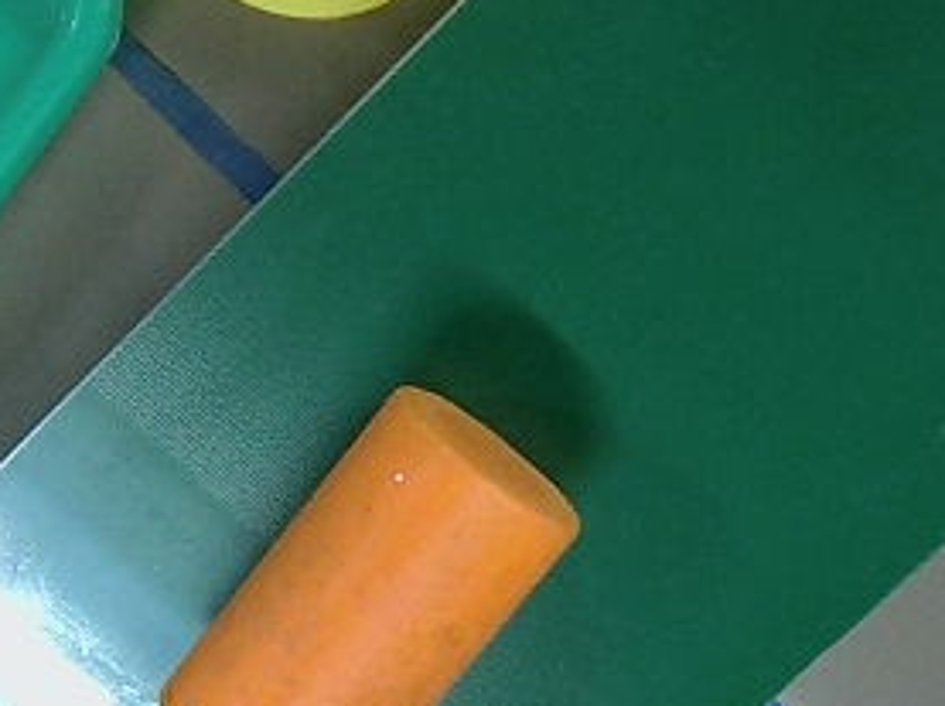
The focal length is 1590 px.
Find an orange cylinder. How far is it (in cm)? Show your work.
Location: (428, 533)
Edge pixels: (277, 543), (452, 684)
Span in the image = sqrt((452 - 277)^2 + (684 - 543)^2) = 225 px
True span: about 4.6 cm
Depth = focal length * true span / span in the image = 1590 * 4.6 / 225 = 32.5 cm
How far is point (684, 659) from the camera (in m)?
0.344
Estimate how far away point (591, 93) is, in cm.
31.7
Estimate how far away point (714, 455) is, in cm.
33.4
